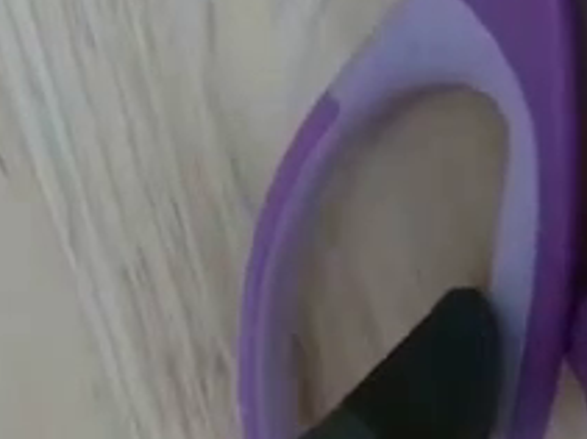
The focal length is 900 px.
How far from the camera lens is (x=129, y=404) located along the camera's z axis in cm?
12.1

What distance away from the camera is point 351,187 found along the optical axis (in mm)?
104

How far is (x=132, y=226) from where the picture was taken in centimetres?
11.6

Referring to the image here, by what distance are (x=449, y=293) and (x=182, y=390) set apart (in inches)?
1.44

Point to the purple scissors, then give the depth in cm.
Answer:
[560, 87], 8.6 cm

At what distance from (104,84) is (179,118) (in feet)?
0.033

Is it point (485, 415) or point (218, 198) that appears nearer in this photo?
point (485, 415)

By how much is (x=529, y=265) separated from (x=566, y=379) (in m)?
0.017

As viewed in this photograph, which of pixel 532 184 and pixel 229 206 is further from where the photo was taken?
pixel 229 206

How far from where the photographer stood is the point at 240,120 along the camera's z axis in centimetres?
10.8

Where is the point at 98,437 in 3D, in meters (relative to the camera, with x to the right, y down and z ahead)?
(-0.024, 0.028, 0.124)

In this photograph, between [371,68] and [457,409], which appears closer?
[457,409]

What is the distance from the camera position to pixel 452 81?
9.1 cm

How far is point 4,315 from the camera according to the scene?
0.409 ft

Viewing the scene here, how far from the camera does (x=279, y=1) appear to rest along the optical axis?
103 millimetres

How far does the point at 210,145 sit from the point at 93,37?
0.019 m

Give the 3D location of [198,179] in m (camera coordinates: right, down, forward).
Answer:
(-0.011, -0.005, 0.111)

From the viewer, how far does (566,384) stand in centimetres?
9.9

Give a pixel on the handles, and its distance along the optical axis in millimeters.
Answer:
[563, 268], 91 millimeters
